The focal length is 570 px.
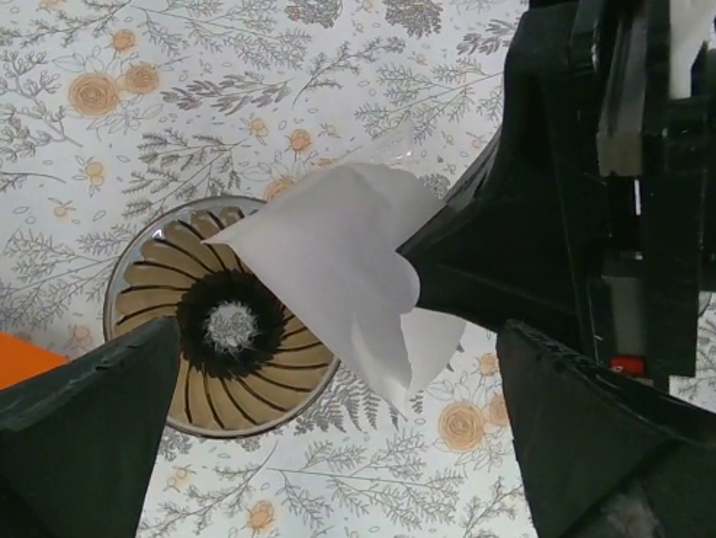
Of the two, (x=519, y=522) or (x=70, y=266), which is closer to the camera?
(x=70, y=266)

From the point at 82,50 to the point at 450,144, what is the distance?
0.33 m

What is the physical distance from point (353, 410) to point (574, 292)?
1.071ft

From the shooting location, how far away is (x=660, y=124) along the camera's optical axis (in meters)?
0.10

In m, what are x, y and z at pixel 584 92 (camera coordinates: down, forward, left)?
(-0.033, 0.107, -0.043)

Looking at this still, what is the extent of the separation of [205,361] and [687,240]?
0.25 metres

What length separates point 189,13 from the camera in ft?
1.61

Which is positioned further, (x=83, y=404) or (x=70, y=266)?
(x=70, y=266)

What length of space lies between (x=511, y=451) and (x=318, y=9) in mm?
428

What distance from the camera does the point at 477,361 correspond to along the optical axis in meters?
0.49

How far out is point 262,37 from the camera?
500 mm

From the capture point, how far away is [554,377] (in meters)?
0.11

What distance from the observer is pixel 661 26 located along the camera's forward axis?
0.10m

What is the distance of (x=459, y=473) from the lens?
0.47 metres

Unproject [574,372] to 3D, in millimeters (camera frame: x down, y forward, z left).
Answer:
(19, 103, -39)

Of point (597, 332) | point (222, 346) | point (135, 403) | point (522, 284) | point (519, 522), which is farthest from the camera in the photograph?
point (519, 522)

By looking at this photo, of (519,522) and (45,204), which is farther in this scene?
(519,522)

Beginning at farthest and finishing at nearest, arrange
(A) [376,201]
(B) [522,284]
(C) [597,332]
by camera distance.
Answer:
(A) [376,201], (B) [522,284], (C) [597,332]

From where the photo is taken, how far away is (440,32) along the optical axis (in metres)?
0.54

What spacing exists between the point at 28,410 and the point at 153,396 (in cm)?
4.6

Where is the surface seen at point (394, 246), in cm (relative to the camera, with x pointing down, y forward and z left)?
(-0.8, 18.9, -1.2)

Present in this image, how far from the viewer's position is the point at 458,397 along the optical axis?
47.8cm

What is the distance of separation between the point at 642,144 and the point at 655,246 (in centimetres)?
2.5
